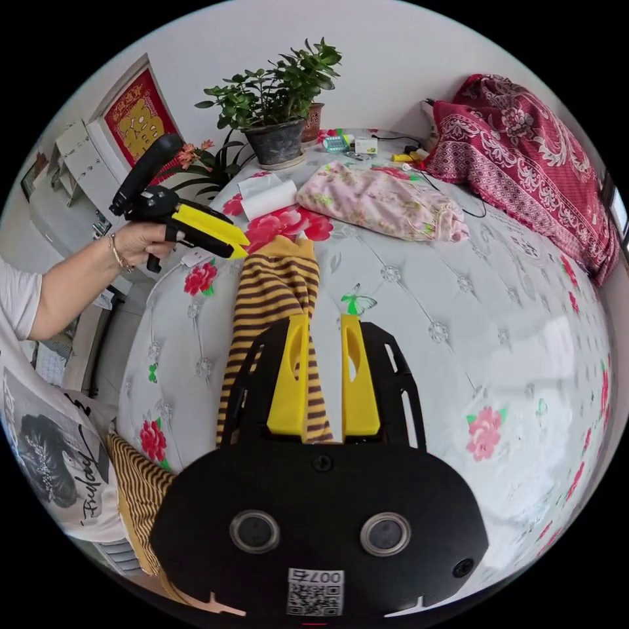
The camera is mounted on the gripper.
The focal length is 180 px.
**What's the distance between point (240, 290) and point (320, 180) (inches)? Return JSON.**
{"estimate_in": 10.1}

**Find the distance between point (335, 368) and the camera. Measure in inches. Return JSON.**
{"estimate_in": 8.0}

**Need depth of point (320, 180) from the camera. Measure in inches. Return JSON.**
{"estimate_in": 11.3}

